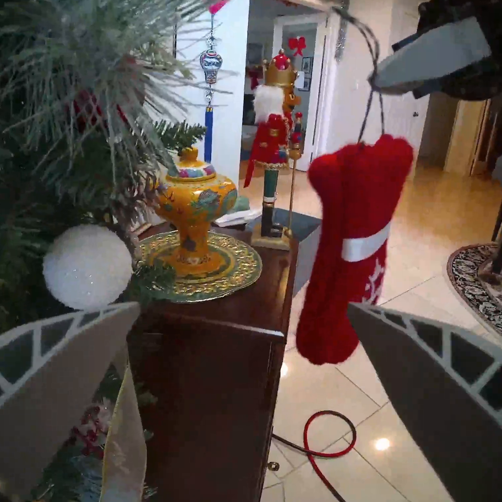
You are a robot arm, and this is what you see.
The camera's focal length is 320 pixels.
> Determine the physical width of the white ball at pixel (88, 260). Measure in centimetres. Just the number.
6.4
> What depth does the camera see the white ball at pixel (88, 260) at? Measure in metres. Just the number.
0.233
